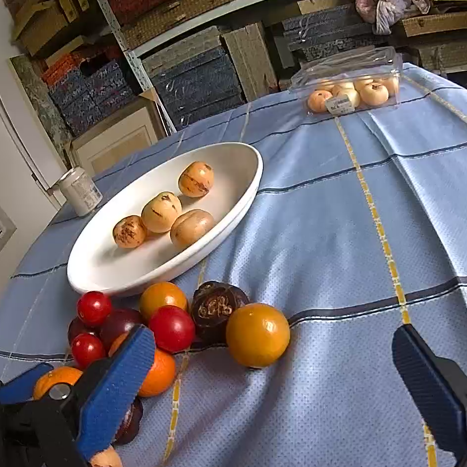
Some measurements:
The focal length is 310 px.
Check whether the orange at (256,331) measures more than 20 millimetres from side to side. Yes or no?

yes

Check which of the orange at (256,331) and the white plate at (108,268) is farther from the camera.

the white plate

How far does the can at (75,183) lie from the point of view of this shot in mm?

473 millimetres

